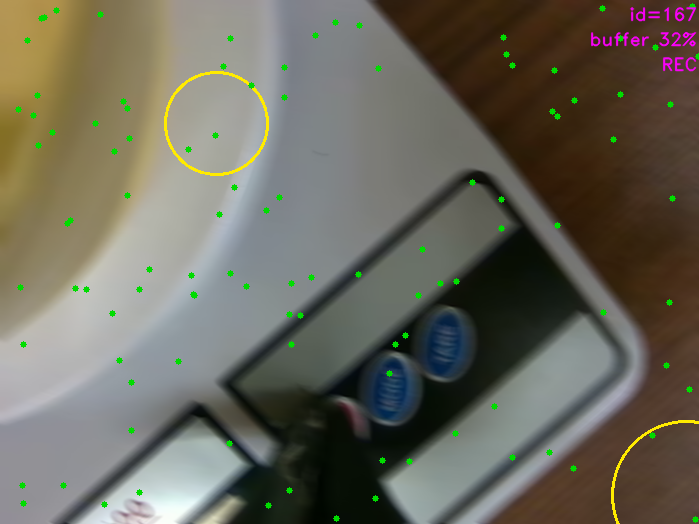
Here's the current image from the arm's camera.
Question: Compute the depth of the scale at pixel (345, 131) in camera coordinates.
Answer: Approx. 3.7 in.

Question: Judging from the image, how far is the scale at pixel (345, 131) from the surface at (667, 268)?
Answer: Approx. 3.5 in.

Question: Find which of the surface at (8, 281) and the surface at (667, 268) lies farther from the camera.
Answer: The surface at (667, 268).

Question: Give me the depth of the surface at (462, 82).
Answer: Approx. 4.6 in.

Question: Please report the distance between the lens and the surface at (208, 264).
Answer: Approx. 3.4 in.

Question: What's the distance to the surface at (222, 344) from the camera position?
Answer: Approx. 3.7 in.

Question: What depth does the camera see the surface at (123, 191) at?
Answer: Approx. 3.1 in.

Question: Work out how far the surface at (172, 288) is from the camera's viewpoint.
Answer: Approx. 3.3 in.

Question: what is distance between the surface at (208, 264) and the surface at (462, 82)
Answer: Approx. 3.0 in.

